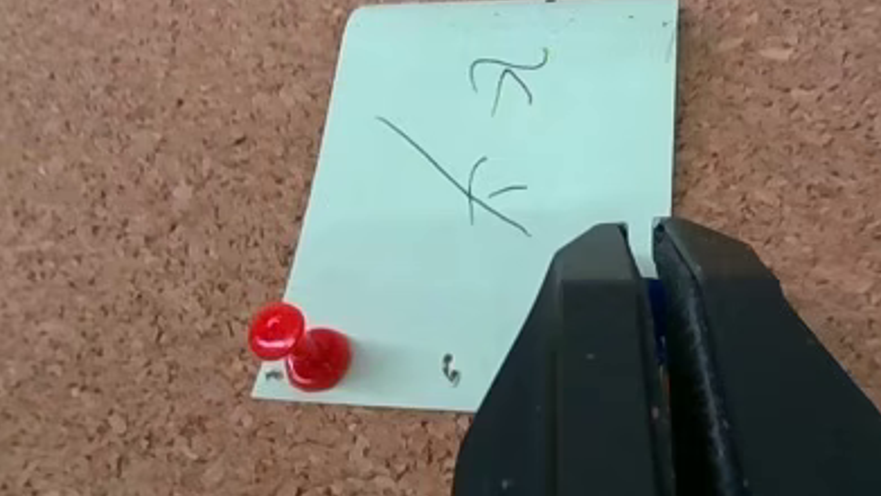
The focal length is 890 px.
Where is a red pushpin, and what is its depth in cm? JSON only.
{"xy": [316, 357], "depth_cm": 10.6}
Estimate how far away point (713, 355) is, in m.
0.073
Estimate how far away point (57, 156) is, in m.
0.139
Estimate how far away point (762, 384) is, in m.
0.070
